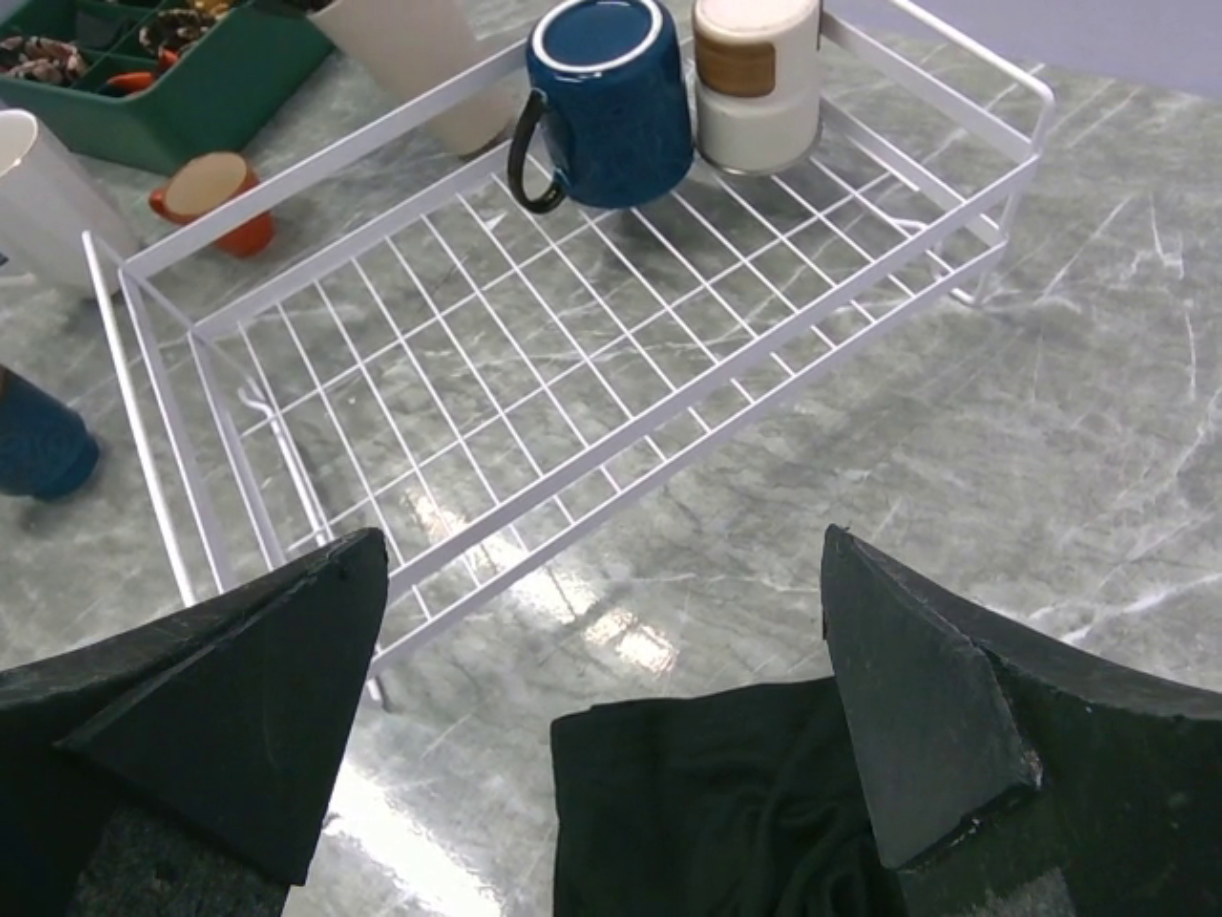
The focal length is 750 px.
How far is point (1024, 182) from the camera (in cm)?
34.0
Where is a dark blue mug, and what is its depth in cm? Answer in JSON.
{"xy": [604, 65], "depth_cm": 37.9}
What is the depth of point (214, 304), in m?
0.539
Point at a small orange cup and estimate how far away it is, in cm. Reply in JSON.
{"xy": [210, 180], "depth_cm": 52.0}
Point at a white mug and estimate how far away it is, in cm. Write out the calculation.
Pixel: (757, 48)
Opposite edges: (695, 86), (821, 86)
Span in pixels = 821 - 695 = 126 px
True span ≈ 6.9 cm
Depth = focal length × true span / span in pixels = 750 × 6.9 / 126 = 41.1 cm
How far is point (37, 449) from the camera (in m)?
0.444
